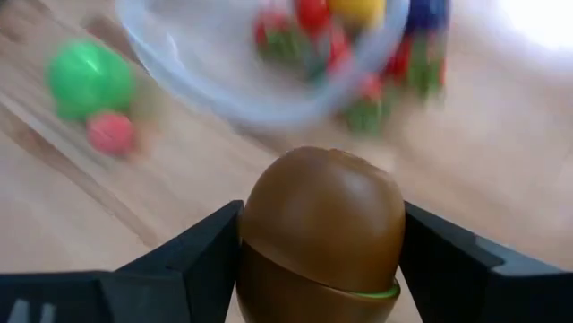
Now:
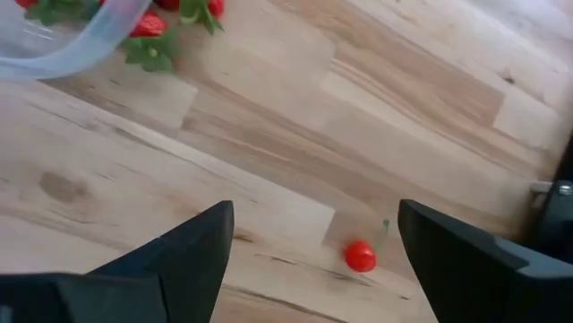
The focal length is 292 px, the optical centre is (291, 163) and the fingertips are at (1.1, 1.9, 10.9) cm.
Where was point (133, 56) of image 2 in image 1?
[343, 113]
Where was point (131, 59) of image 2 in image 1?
[339, 117]
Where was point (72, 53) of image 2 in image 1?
[296, 104]
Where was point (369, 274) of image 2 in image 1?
out of view
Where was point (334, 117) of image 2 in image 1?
out of view
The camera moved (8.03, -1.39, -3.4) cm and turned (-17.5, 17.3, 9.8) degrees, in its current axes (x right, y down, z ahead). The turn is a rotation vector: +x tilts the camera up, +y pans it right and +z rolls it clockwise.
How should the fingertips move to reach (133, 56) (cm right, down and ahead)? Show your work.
In image 1: (343, 113)
Lens distortion: small
Corrected for the turn = (343, 113) rotated by (17.5, -17.3, -9.8) degrees = (236, 12)
Shift in x = 236 - 133 = 103 px
Pixels from centre = 236 - 291 = -55 px
Depth = (focal length × move right - pixels from centre × move ahead) / shift = (292 × 8.03 - (-55) × (-3.4)) / 103 = (2344.76 - 187) / 103 = 2157.76 / 103 = 20.9 cm
Right of the camera = (x - centre x) × depth / focal length = (133 - 291) × 20.9 / 292 = -11.3 cm
Down from the camera = (y - centre y) × depth / focal length = (56 - 163) × 20.9 / 292 = -7.7 cm
Offset = (right, down, depth) - fingertips = (-11.3, -7.7, 20.9) - (1.1, 1.9, 10.9) = (-12.4, -9.6, 10.0) cm
If I closed now, would that point be between the fingertips? no
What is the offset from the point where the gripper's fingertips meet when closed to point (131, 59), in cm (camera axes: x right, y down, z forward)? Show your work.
In image 1: (339, 117)
Lens distortion: small
Corrected for the turn = (339, 117) rotated by (17.5, -17.3, -9.8) degrees = (232, 17)
Shift in x = 232 - 131 = 101 px
Pixels from centre = 232 - 291 = -59 px
Depth = (focal length × move right - pixels from centre × move ahead) / shift = (292 × 8.03 - (-59) × (-3.4)) / 101 = (2344.76 - 200.6) / 101 = 2144.16 / 101 = 21.2 cm
Right of the camera ≈ -11.8 cm
Down from the camera ≈ -7.6 cm
Offset = (right, down, depth) - fingertips = (-11.8, -7.6, 21.2) - (1.1, 1.9, 10.9) = (-12.9, -9.5, 10.3) cm
If I closed now, would that point be between the fingertips? no
